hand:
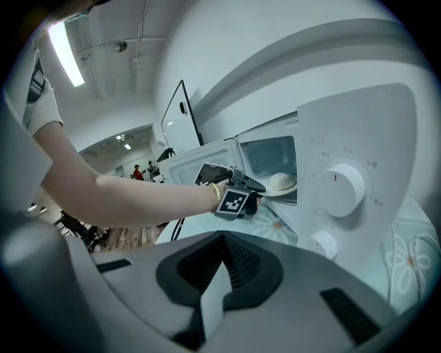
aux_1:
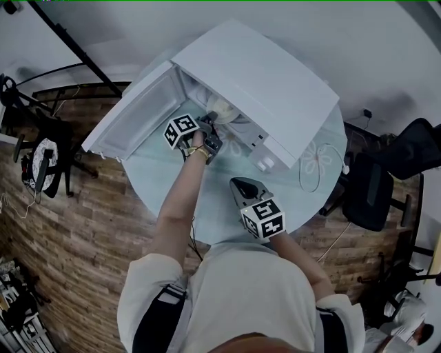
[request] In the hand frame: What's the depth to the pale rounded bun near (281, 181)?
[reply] 11.7 in.
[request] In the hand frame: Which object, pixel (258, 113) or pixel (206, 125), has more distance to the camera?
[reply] Pixel (206, 125).
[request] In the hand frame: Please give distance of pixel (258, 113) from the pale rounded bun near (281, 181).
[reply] 25.8 in.
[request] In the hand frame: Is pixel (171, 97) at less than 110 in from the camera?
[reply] Yes.
